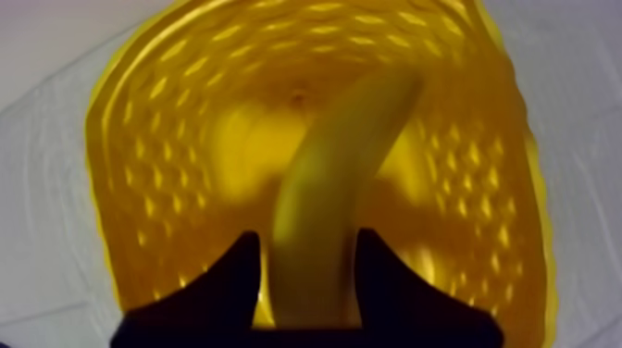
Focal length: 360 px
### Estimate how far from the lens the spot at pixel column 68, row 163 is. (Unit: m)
Roughly 0.236 m from the viewpoint.

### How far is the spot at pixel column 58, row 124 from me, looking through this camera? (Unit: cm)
Somewhere near 23.9 cm.

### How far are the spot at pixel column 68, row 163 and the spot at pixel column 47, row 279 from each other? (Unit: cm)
Close to 10.4 cm.

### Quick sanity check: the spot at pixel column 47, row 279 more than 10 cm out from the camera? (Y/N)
Y.

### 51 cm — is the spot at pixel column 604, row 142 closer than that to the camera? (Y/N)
Y.

